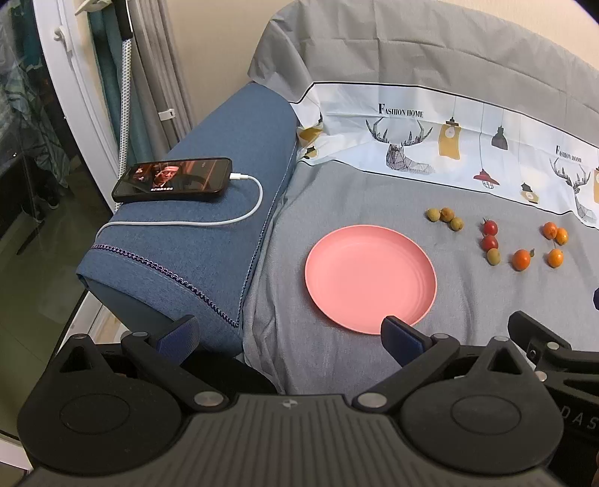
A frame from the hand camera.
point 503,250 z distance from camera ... 0.43 meters
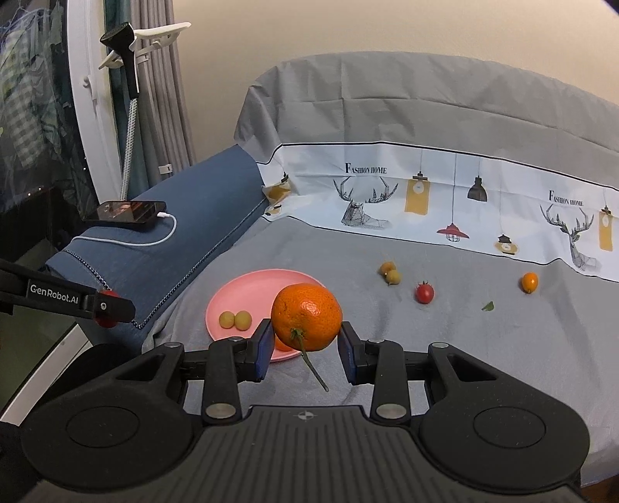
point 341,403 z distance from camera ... 0.32 meters
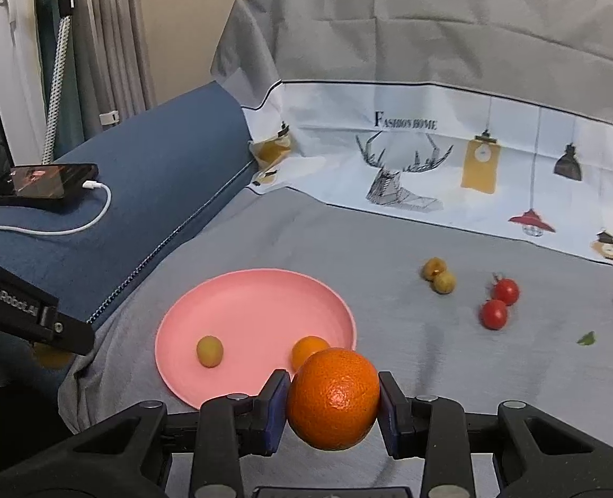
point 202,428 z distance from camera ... 0.08 meters
